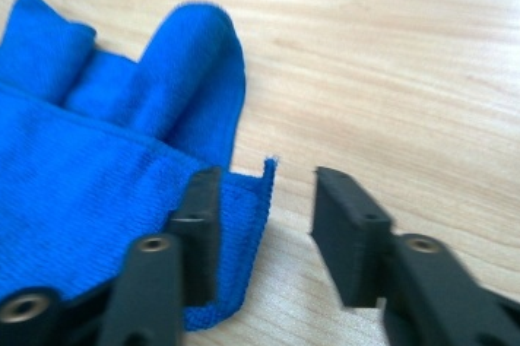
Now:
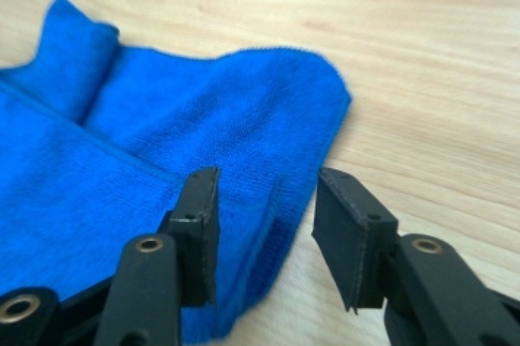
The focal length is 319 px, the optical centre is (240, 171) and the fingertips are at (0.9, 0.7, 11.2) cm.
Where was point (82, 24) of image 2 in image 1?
[55, 21]
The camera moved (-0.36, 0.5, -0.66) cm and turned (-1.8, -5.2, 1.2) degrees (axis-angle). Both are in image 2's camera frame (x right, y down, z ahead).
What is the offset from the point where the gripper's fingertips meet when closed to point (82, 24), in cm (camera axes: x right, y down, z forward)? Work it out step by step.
In image 1: (55, 21)
Lens distortion: small
Without the rotation = (55, 21) rotated by (1.8, 5.2, -1.2) degrees = (86, 20)
Shift in x = 86 − 82 = 4 px, too small to triangulate
Depth ≈ 23.4 cm
Right of the camera ≈ -11.7 cm
Down from the camera ≈ -11.0 cm
From the fingertips = (right, down, depth) − fingertips = (-11.7, -11.0, 23.4) − (0.9, 0.7, 11.2) = (-12.6, -11.7, 12.2) cm
Would closing now pinch that exact spot? no
